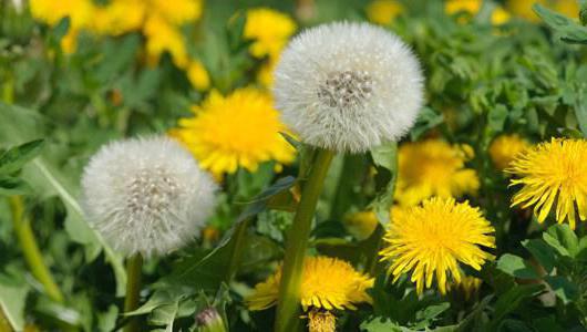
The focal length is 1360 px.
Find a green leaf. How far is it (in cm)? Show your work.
Pixel: (387, 182)
Opposite edges: (382, 225), (388, 143)
Apparent span = sqrt((388 - 382)^2 + (225 - 143)^2) = 82 px
True span ≈ 2.6 cm
Depth = focal length * true span / apparent span = 1360 * 2.6 / 82 = 43.1 cm
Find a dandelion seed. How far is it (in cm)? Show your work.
Pixel: (348, 86)
Opposite edges: (275, 81), (422, 92)
Apparent span = sqrt((422 - 275)^2 + (92 - 81)^2) = 147 px
True span ≈ 4.3 cm
Depth = focal length * true span / apparent span = 1360 * 4.3 / 147 = 39.8 cm
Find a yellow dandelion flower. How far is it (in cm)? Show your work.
Pixel: (235, 132)
Opposite edges: (172, 131), (286, 131)
Apparent span = 286 - 172 = 114 px
True span ≈ 4.4 cm
Depth = focal length * true span / apparent span = 1360 * 4.4 / 114 = 52.5 cm
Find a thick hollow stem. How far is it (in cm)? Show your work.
Pixel: (32, 250)
Opposite edges: (10, 197), (55, 301)
Apparent span = sqrt((55 - 10)^2 + (301 - 197)^2) = 113 px
True span ≈ 4.3 cm
Depth = focal length * true span / apparent span = 1360 * 4.3 / 113 = 51.8 cm
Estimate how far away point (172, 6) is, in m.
0.691
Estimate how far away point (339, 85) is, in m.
0.397
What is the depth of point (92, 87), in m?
0.579
